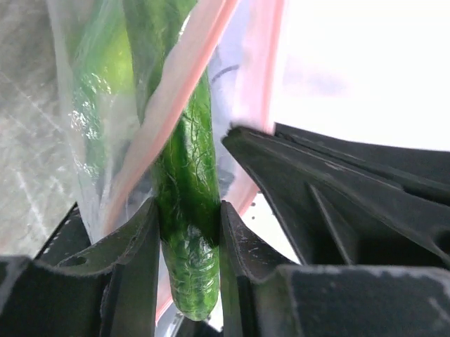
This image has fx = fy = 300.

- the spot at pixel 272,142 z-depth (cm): 11.2
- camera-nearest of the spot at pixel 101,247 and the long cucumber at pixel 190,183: spot at pixel 101,247
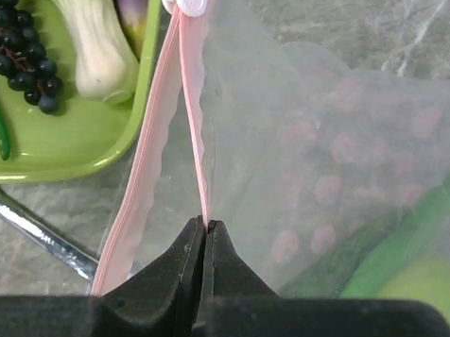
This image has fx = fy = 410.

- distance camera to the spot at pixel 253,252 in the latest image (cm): 37.1
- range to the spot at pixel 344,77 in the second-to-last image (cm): 49.5
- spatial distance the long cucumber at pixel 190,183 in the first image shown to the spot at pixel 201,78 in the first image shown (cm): 4.0
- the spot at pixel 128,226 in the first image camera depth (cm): 10.1
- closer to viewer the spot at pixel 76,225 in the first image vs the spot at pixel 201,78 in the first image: spot at pixel 201,78 in the first image
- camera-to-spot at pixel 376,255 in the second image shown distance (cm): 36.4
